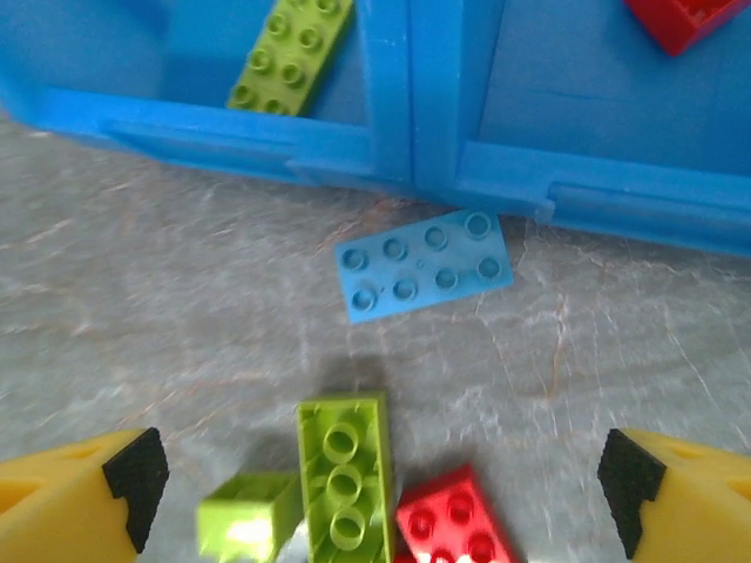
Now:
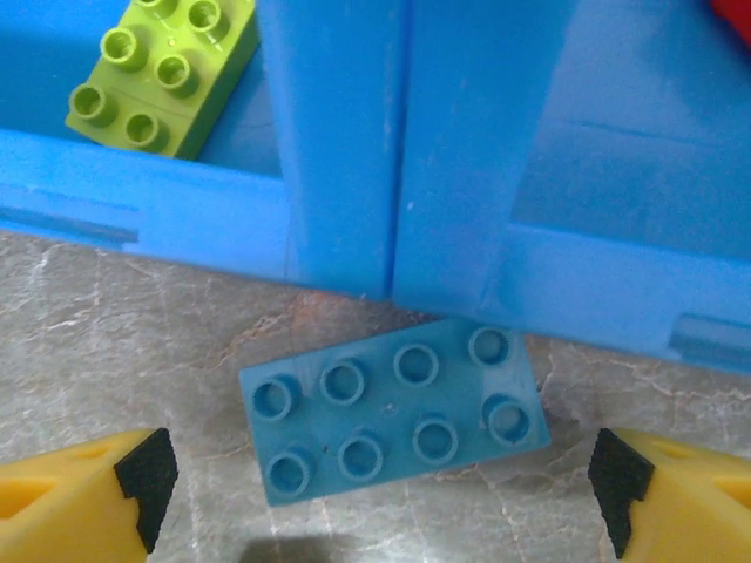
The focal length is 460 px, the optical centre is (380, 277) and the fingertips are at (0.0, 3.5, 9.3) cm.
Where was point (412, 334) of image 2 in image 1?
[432, 221]
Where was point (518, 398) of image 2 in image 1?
[494, 255]
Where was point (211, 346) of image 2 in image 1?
[313, 242]
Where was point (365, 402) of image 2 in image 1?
[406, 259]
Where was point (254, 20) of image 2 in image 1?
[336, 39]
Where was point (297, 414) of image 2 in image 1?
[367, 267]
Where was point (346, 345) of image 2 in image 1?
[395, 229]
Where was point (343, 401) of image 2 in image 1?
[393, 258]
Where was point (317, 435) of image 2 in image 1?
[378, 279]
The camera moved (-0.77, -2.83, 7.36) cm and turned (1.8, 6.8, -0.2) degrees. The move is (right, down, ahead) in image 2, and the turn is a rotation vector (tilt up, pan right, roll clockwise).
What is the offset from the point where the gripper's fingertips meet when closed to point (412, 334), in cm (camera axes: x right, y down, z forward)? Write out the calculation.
In image 1: (432, 221)
Lens distortion: small
With the camera's turn undone = (432, 221) rotated by (-1.8, -6.8, 0.2) degrees = (377, 236)
Parallax in y = 236 - 334 = -98 px
Pixels from centre = 236 - 277 = -41 px
Depth = (focal length * move down - pixels from centre * move ahead) / parallax = (460 * (-2.83) - (-41) * 7.36) / (-98) = (-1301.8 - (-301.76)) / (-98) = -1000.04 / (-98) = 10.2 cm
Right of the camera = (x - centre x) * depth / focal length = (412 - 380) * 10.2 / 460 = 0.7 cm
Down from the camera = (y - centre y) * depth / focal length = (334 - 277) * 10.2 / 460 = 1.3 cm
From the fingertips = (right, down, depth) - fingertips = (0.7, 1.3, 10.2) - (0.0, 3.5, 9.3) = (0.7, -2.2, 0.9) cm
Would the fingertips close on that exact spot? no
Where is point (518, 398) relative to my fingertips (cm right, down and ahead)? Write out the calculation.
In image 1: (494, 255)
Lens distortion: small
With the camera's turn undone = (494, 255) rotated by (-1.8, -6.8, 0.2) degrees = (437, 270)
Parallax in y = 270 - 398 = -128 px
Pixels from centre = 270 - 277 = -7 px
Depth = (focal length * move down - pixels from centre * move ahead) / parallax = (460 * (-2.83) - (-7) * 7.36) / (-128) = (-1301.8 - (-51.52)) / (-128) = -1250.28 / (-128) = 9.8 cm
Right of the camera = (x - centre x) * depth / focal length = (518 - 380) * 9.8 / 460 = 2.9 cm
Down from the camera = (y - centre y) * depth / focal length = (398 - 277) * 9.8 / 460 = 2.6 cm
From the fingertips = (right, down, depth) - fingertips = (2.9, 2.6, 9.8) - (0.0, 3.5, 9.3) = (2.9, -0.9, 0.5) cm
Would the fingertips close on that exact spot? maybe
